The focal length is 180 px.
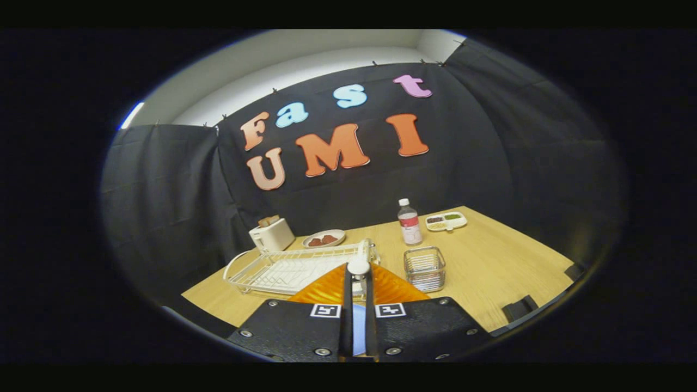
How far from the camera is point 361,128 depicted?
81.2 centimetres

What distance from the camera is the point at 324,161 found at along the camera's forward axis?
2.895 feet

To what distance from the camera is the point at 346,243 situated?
2.373ft

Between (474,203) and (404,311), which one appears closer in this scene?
(404,311)

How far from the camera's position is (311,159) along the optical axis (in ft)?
2.92

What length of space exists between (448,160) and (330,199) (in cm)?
65.1

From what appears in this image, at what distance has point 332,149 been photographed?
859mm

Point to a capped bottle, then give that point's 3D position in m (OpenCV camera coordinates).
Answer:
(410, 222), at (0.174, 0.068, 0.527)

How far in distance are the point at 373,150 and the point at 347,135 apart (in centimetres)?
16.1

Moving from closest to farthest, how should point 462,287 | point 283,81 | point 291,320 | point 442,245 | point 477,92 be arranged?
point 291,320 → point 462,287 → point 442,245 → point 477,92 → point 283,81

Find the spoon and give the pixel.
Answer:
(358, 267)

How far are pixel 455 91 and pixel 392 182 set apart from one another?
71.0 centimetres

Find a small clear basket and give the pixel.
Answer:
(425, 268)

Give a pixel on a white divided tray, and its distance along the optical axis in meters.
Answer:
[446,220], 0.647 meters

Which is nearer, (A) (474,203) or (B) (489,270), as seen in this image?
(B) (489,270)

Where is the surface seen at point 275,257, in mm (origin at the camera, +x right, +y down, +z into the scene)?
(-336, 268, 687)

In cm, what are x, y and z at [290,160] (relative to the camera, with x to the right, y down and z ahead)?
(-34.7, -26.6, 91.2)

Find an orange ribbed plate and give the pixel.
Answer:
[321,289]

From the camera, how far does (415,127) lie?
2.528ft

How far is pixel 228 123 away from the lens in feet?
3.03

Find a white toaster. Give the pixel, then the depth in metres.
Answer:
[272, 234], 0.711 metres

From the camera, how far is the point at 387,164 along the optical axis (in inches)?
32.97

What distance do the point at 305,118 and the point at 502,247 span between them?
1.07m
